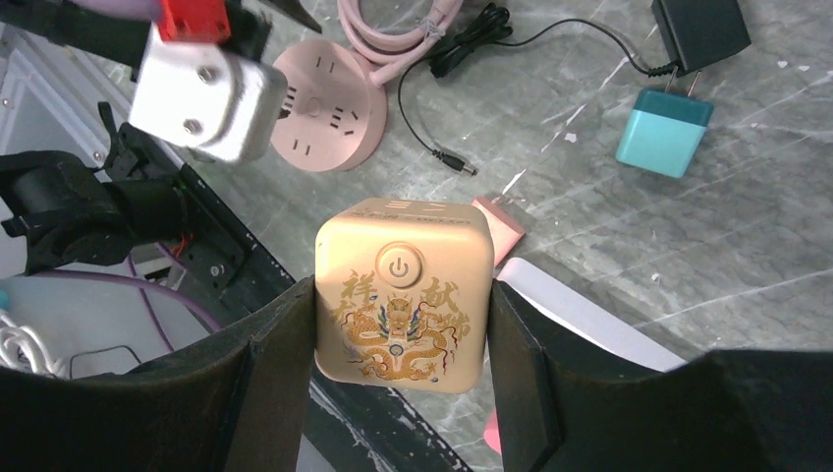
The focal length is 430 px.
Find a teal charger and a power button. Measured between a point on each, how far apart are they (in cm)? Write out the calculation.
Teal charger: at (669, 120), depth ~ 24.7 cm
Power button: at (400, 265), depth ~ 13.0 cm
Gap in the image plane ~ 16.9 cm
Depth gap = 24.7 - 13.0 = 11.7 cm
Total distance = sqrt(gap in the image plane**2 + depth gap**2) = sqrt(16.9**2 + 11.7**2) = 20.6 cm
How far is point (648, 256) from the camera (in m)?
0.290
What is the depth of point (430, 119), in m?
0.329
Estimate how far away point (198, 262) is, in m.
0.434
